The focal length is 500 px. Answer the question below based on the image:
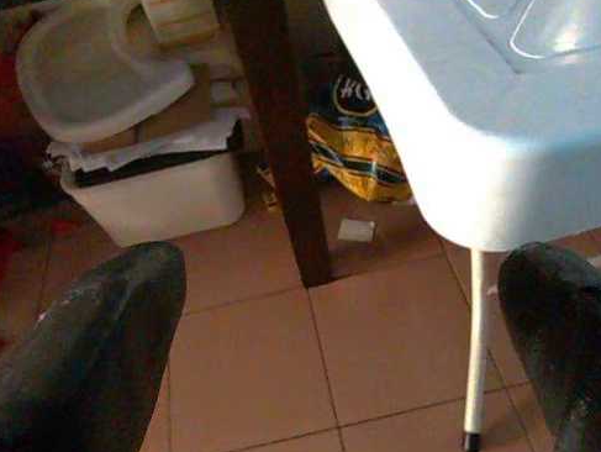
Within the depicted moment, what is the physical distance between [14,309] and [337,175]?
2.297 feet

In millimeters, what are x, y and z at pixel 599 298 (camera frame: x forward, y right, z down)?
(72, 43, 10)

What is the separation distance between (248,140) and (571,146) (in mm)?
858

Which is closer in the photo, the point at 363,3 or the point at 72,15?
the point at 363,3

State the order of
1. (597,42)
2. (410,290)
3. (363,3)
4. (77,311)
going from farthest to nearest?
(410,290), (363,3), (597,42), (77,311)

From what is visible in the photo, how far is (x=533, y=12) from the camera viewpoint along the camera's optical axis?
0.541ft

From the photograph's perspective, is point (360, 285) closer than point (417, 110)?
No

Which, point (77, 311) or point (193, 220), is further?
point (193, 220)

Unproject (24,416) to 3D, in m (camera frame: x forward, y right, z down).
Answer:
(0.057, -0.031, 0.021)

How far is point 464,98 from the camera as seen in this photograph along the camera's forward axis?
142 millimetres

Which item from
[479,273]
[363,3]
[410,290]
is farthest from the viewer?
[410,290]

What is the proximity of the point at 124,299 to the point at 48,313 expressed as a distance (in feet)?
0.033

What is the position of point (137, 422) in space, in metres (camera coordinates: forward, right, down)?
(0.077, -0.025, 0.030)

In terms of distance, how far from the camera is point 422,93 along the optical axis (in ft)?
0.489

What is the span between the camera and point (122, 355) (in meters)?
0.070

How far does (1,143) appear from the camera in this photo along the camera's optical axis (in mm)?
1071

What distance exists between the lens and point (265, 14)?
534 millimetres

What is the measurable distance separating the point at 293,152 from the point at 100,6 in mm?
650

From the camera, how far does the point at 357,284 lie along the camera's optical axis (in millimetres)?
931

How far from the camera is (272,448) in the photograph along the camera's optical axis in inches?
31.25

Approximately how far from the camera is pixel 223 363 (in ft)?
2.909

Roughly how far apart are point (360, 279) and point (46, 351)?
0.888 meters

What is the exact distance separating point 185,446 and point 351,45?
2.524 feet
